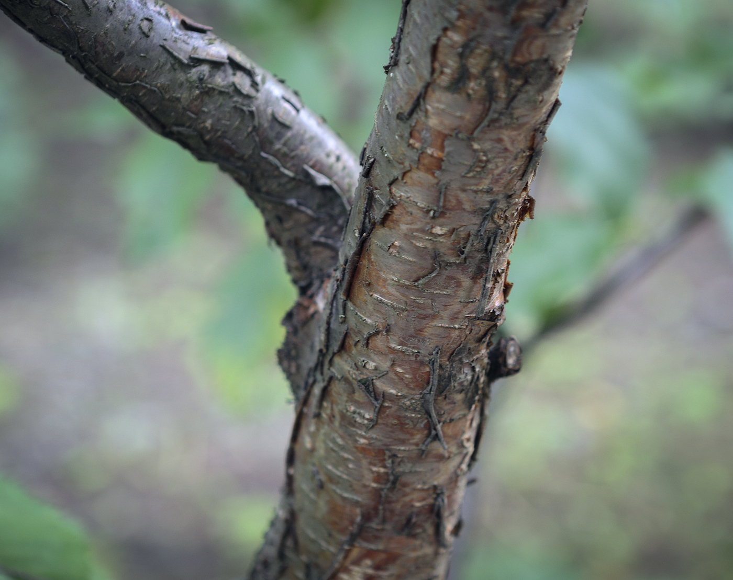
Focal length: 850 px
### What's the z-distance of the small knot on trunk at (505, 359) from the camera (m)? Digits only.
0.227

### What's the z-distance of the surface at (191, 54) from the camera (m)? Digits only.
0.212

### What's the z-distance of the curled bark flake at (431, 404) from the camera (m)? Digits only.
0.215

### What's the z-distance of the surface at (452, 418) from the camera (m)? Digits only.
0.222

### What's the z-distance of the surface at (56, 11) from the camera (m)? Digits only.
0.198

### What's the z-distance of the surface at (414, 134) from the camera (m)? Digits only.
0.188

